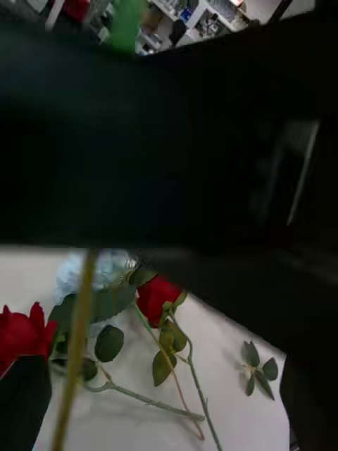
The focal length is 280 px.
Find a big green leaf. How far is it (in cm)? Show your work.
Pixel: (270, 370)
Opposite edges: (267, 362), (275, 379)
Apparent size = √((275 - 267)² + (379 - 362)²) = 19 px
Actual size ≈ 4.0 cm
Distance from the camera = focal length · actual size / apparent size = 280 · 4.0 / 19 = 58.9 cm
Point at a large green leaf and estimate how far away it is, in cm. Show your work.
Pixel: (108, 343)
Opposite edges: (97, 339), (120, 350)
Apparent size = √((120 - 97)² + (350 - 339)²) = 25 px
Actual size ≈ 3.1 cm
Distance from the camera = focal length · actual size / apparent size = 280 · 3.1 / 25 = 34.7 cm
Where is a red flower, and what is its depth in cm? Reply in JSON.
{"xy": [17, 335], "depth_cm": 24.9}
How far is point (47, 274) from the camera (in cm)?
38.8
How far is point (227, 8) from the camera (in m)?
5.034
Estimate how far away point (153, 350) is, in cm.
41.7
